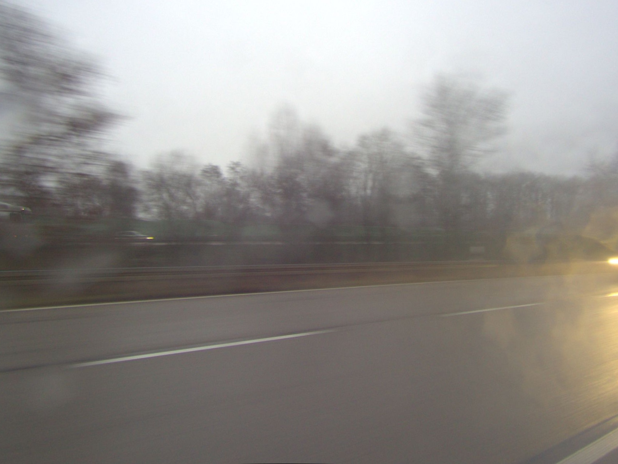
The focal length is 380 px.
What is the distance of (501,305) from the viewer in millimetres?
8406

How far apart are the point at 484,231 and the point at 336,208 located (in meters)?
10.9

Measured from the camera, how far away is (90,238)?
526 inches

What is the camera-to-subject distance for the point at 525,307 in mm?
8413

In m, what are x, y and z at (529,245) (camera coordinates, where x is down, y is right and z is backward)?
(0.62, 10.44, -18.62)

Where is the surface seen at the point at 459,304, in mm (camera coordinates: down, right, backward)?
(1518, 3290, -8495)

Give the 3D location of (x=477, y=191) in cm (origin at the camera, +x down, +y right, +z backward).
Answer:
(-201, 885, -2049)

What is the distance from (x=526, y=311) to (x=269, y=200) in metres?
19.4

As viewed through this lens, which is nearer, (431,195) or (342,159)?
(431,195)

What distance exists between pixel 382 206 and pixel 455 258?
17475mm

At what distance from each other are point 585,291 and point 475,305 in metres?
4.97

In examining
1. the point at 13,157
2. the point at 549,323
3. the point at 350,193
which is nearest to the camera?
the point at 549,323

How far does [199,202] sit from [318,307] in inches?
946

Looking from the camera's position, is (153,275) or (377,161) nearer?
(153,275)

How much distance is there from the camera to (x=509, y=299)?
939 centimetres

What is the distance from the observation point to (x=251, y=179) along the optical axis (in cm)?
2751

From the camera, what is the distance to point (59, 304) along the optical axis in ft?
23.9

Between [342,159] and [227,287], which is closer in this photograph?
[227,287]

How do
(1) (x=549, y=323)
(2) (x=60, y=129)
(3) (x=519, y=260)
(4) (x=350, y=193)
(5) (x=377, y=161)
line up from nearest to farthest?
1. (1) (x=549, y=323)
2. (2) (x=60, y=129)
3. (3) (x=519, y=260)
4. (4) (x=350, y=193)
5. (5) (x=377, y=161)

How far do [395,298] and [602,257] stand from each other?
60.1 feet

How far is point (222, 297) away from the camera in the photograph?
9.04 meters

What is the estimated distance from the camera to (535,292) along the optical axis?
10467mm

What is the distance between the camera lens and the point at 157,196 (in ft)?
90.9
